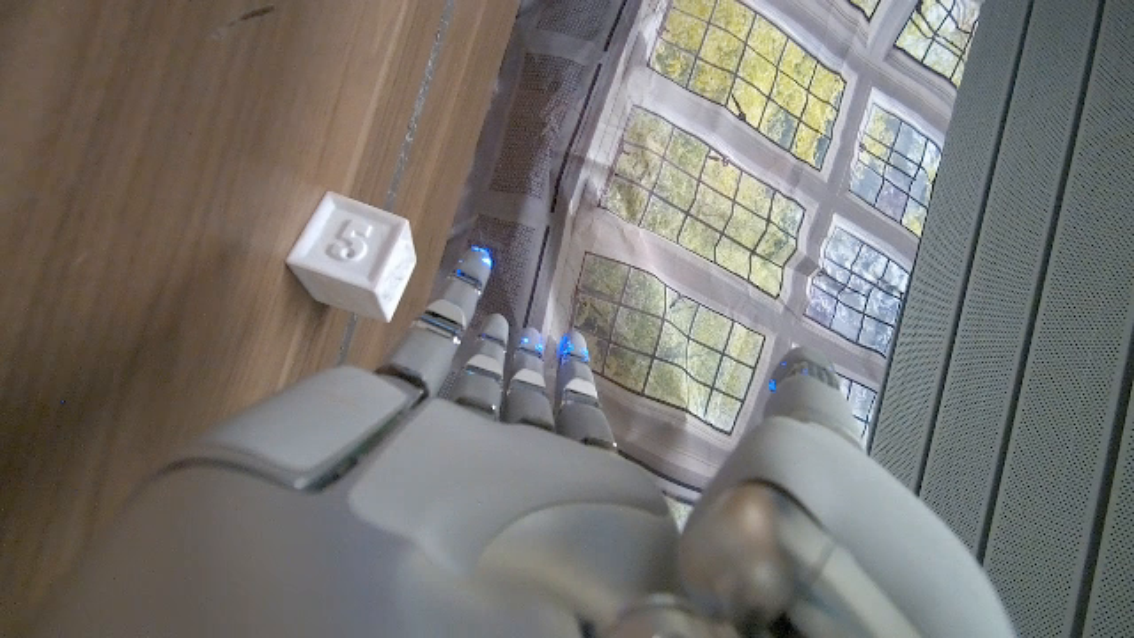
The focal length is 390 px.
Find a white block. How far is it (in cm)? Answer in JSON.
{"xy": [351, 257], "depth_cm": 24.8}
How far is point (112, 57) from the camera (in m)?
0.124
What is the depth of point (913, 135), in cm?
73.2
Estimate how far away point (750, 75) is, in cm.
64.4
